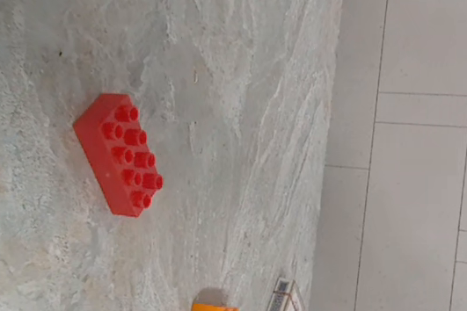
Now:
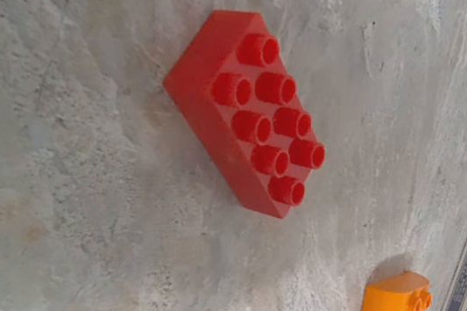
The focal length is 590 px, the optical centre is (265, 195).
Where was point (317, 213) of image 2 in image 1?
[158, 234]
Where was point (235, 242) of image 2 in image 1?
[106, 235]
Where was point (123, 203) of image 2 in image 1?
[45, 187]
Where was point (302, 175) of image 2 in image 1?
[149, 193]
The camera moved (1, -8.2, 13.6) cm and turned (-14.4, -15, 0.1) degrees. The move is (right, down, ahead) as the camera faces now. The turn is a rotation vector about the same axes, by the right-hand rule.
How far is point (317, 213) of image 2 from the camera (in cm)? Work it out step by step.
In image 1: (158, 234)
Lens distortion: small
Without the rotation = (158, 234) rotated by (14.4, 15, -0.1) degrees = (314, 84)
Shift in y = 84 - 213 = -129 px
Pixels from centre = 84 - 195 = -111 px
Depth = (focal length × move down - pixels from centre × move ahead) / shift = (590 × (-8.2) - (-111) × 13.6) / (-129) = (-4838 - (-1509.6)) / (-129) = -3328.4 / (-129) = 25.8 cm
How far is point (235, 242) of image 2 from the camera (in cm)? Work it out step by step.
In image 1: (106, 235)
Lens distortion: small
Without the rotation = (106, 235) rotated by (14.4, 15, -0.1) degrees = (264, 86)
Shift in y = 86 - 242 = -156 px
Pixels from centre = 86 - 195 = -109 px
Depth = (focal length × move down - pixels from centre × move ahead) / shift = (590 × (-8.2) - (-109) × 13.6) / (-156) = (-4838 - (-1482.4)) / (-156) = -3355.6 / (-156) = 21.5 cm
